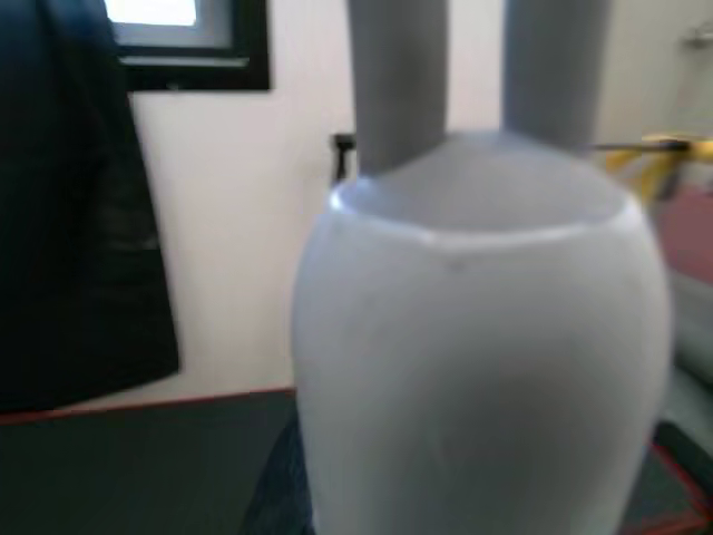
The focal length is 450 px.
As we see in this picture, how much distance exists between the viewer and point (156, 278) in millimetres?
685

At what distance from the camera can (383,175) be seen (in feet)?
0.223

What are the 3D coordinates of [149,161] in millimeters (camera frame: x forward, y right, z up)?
(633, -294, 139)

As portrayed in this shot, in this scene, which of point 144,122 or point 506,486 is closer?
point 506,486

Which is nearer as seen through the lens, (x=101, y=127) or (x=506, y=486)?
(x=506, y=486)

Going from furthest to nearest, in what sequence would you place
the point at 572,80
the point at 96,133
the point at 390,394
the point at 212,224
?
the point at 212,224, the point at 96,133, the point at 572,80, the point at 390,394

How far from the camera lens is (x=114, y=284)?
2.140 ft

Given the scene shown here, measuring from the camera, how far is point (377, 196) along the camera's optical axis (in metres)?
0.063

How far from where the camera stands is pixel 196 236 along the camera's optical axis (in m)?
0.719

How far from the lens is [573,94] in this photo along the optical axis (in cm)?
6.7

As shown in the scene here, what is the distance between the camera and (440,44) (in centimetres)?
7.4

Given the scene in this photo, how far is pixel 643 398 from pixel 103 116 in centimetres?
63.1

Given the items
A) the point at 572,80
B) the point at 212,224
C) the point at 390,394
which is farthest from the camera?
the point at 212,224

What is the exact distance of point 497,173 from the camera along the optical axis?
0.190 ft

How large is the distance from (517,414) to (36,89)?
0.627m

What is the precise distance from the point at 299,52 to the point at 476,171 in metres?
0.659

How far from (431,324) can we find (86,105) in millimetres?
616

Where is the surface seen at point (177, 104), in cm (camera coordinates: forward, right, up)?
(61.1, -24.6, 21.1)

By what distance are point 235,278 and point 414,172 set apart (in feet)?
2.482

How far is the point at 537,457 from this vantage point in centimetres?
5.5

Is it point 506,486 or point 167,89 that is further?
point 167,89

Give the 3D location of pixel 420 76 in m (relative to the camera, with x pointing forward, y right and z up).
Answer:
(0.065, 0.009, 0.026)
